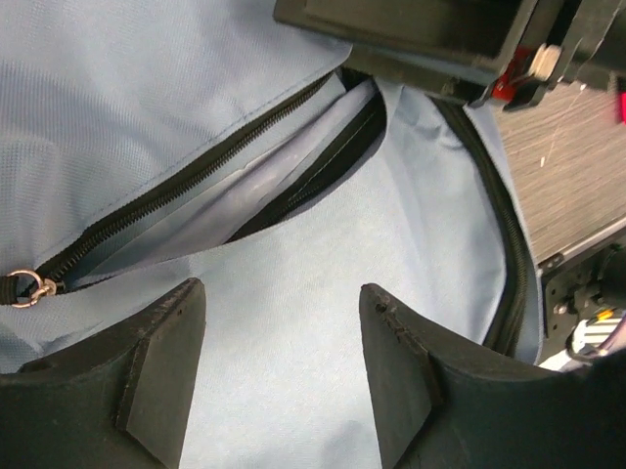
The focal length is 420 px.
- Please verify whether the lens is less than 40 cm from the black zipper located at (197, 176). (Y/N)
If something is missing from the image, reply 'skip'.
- Y
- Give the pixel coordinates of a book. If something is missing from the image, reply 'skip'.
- skip
